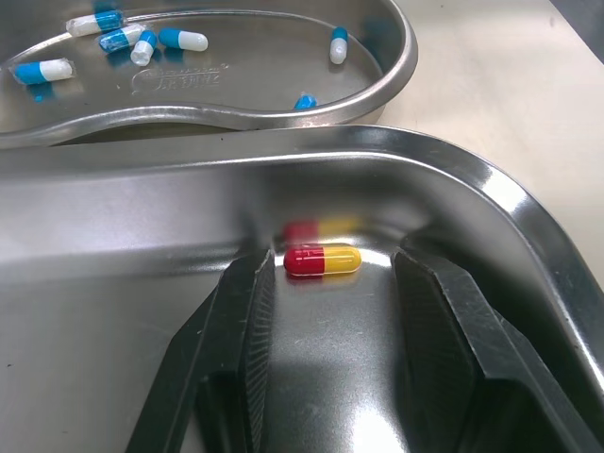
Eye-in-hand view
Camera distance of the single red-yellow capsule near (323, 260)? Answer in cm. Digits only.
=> 10.1
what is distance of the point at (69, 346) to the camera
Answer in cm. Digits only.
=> 9.3
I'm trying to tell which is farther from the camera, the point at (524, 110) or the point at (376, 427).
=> point at (524, 110)
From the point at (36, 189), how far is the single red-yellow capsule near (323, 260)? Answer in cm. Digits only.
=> 7.9
